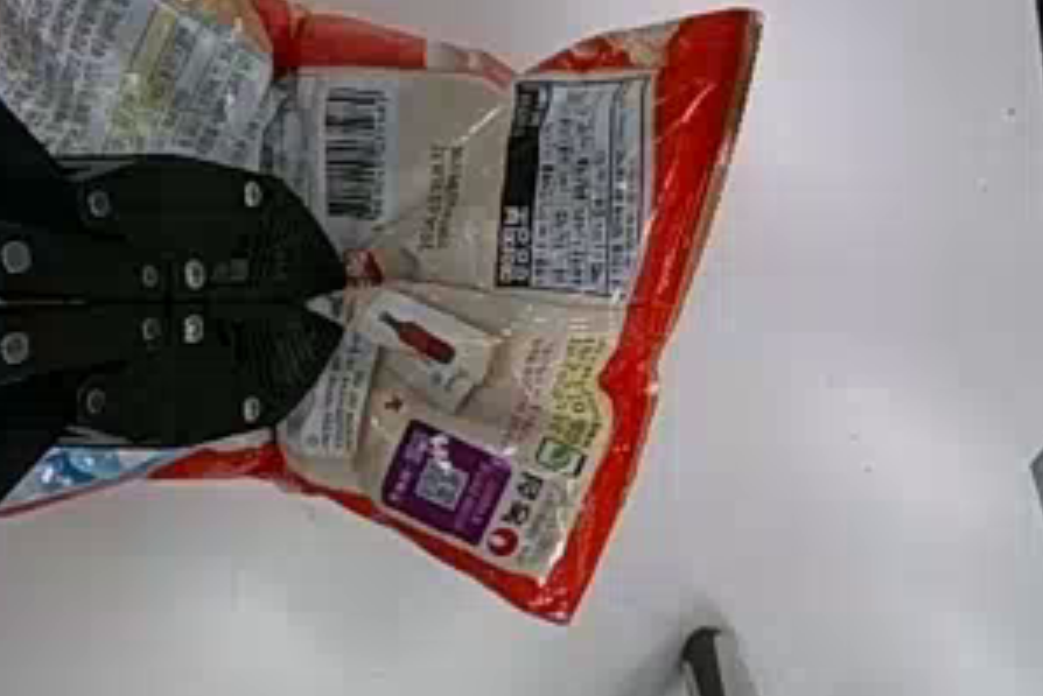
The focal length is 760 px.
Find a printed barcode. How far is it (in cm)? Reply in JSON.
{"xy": [355, 106], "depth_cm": 22.0}
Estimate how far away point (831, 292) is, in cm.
39.8
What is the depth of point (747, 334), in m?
0.376
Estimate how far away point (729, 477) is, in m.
0.408
